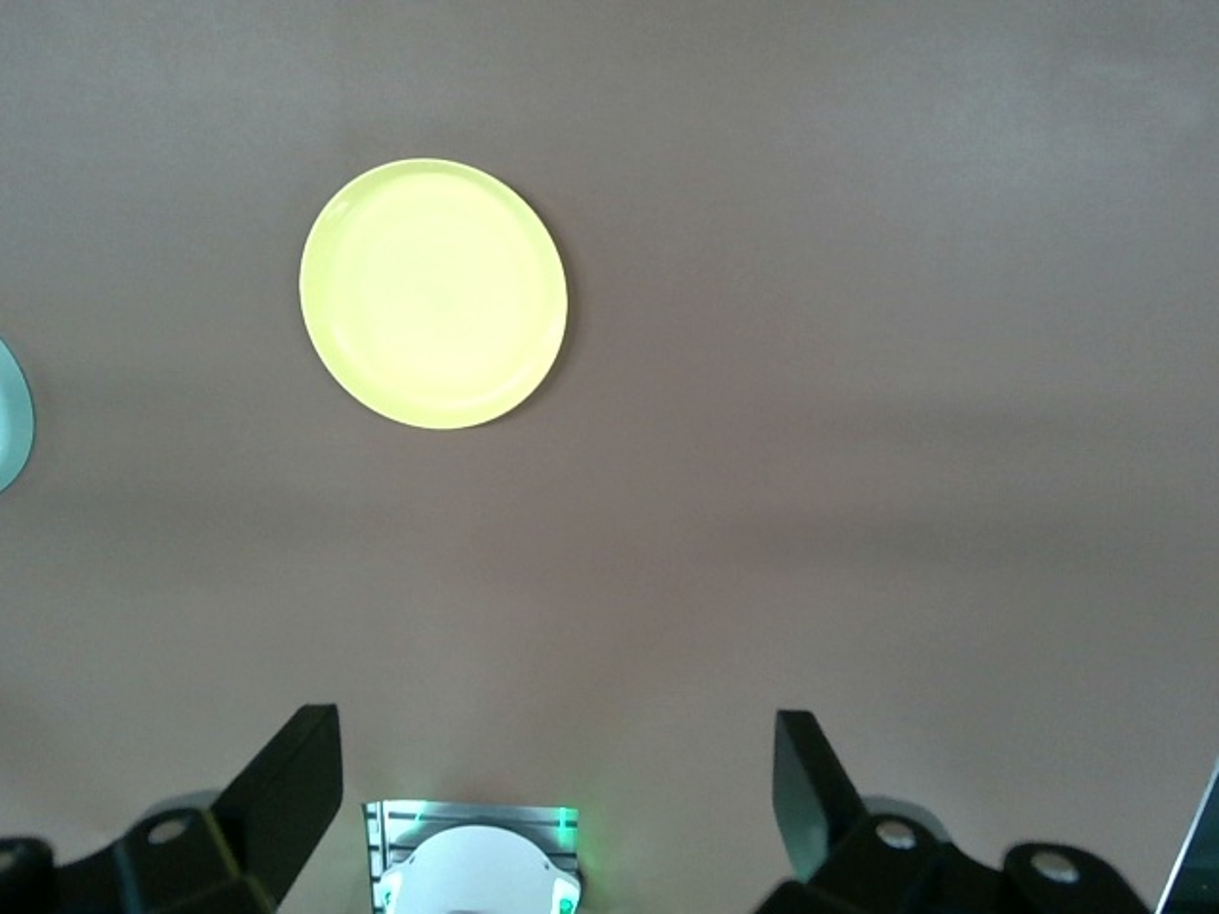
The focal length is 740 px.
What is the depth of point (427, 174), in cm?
49.6
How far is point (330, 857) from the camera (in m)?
0.700
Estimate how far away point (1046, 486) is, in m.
0.576
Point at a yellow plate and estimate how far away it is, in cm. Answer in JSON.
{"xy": [433, 290], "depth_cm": 52.5}
